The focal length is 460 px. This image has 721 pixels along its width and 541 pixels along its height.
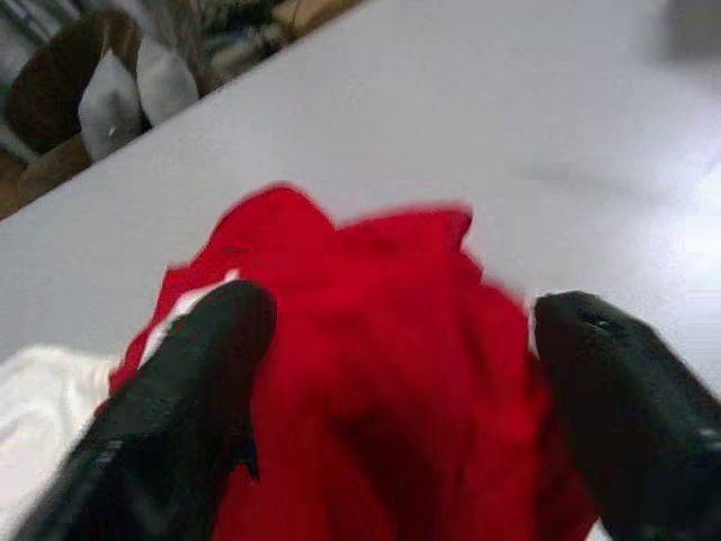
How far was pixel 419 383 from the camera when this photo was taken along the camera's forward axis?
9.6cm

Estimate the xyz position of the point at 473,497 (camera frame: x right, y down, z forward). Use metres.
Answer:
(0.022, 0.045, 0.090)

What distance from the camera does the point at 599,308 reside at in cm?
8.4

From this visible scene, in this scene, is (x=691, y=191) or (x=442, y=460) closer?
(x=442, y=460)

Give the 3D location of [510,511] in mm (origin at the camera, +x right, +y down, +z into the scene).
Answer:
(28, 46, 88)

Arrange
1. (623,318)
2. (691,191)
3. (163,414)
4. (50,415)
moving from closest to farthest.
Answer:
(163,414), (623,318), (691,191), (50,415)

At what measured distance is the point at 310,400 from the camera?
10.0 cm

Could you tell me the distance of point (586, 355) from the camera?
0.251 feet

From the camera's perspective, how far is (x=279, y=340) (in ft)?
0.353

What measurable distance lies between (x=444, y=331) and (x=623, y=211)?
156 millimetres

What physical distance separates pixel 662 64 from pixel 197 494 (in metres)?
0.314

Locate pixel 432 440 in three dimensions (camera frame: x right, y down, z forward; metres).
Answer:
(0.014, 0.035, 0.093)

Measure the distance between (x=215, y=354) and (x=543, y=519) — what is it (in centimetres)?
6.6

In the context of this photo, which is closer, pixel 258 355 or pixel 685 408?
pixel 685 408

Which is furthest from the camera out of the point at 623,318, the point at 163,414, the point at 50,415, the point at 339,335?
the point at 50,415

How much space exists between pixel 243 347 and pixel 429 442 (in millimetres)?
42

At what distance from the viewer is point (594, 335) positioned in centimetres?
7.6

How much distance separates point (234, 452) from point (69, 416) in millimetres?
240

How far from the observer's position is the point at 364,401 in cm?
9.9

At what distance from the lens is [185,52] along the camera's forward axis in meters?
1.173

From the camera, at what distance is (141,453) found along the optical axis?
57 millimetres

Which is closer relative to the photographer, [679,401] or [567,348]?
[679,401]

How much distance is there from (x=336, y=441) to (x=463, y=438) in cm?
2.7
